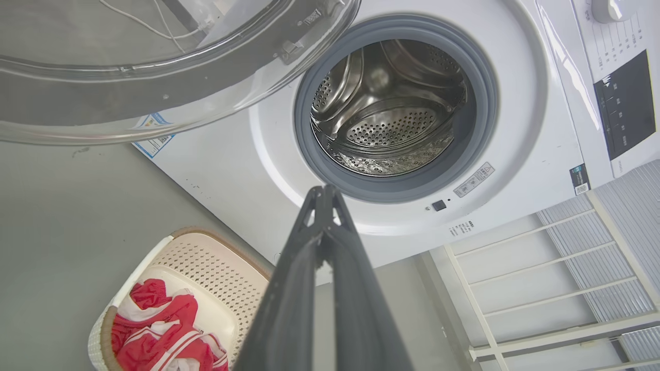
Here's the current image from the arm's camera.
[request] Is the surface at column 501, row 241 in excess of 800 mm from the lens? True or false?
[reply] true
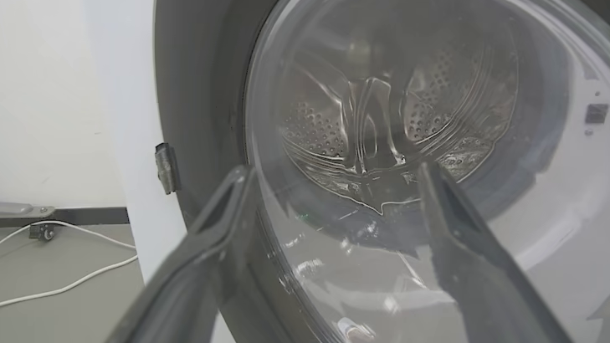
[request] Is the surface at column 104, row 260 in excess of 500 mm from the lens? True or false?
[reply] true
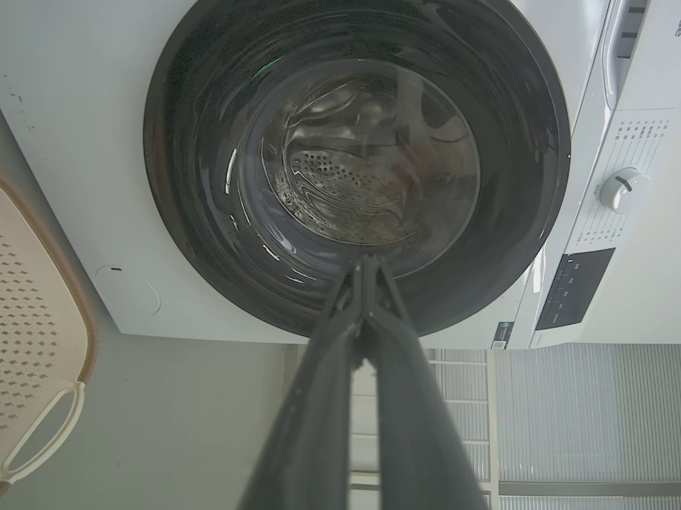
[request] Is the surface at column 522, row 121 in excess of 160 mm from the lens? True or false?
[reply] true
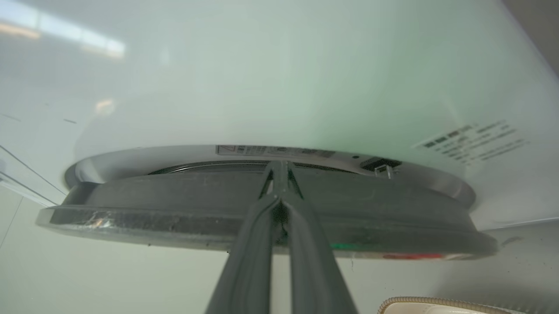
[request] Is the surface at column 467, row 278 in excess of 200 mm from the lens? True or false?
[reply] true
